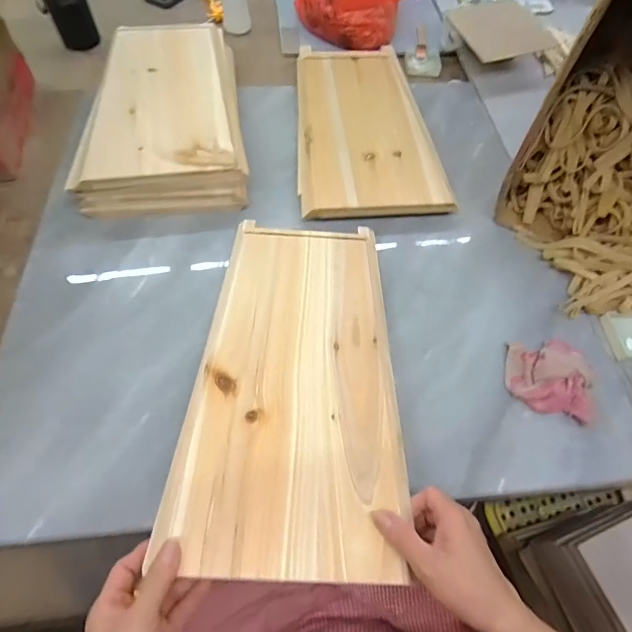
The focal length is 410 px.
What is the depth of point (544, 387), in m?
0.509
